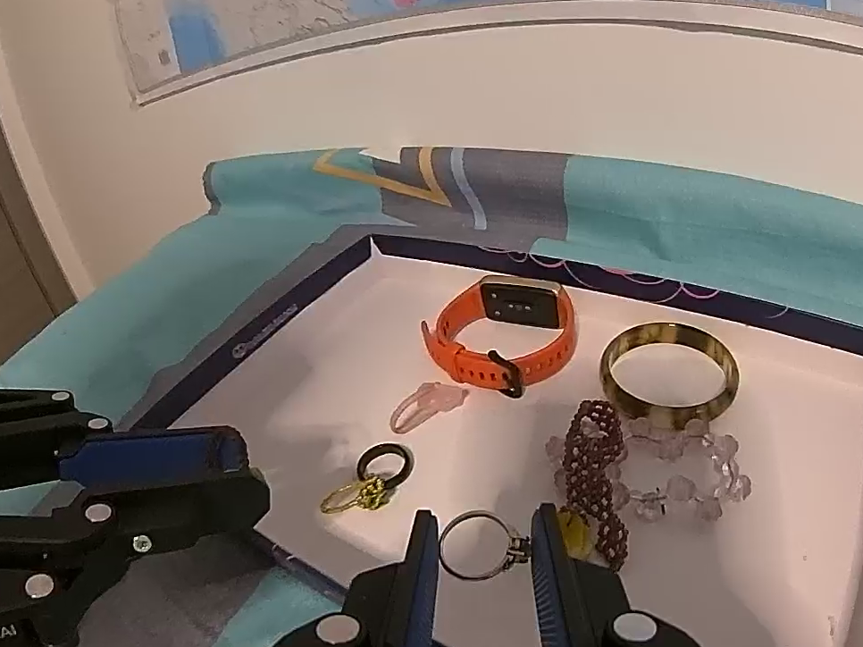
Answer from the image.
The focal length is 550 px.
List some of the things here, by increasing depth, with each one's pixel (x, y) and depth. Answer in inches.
gold ring: [363, 491], 8.1 in
gold ring: [661, 416], 8.2 in
pink hair clip: [431, 399], 9.4 in
orange smart band: [520, 301], 10.5 in

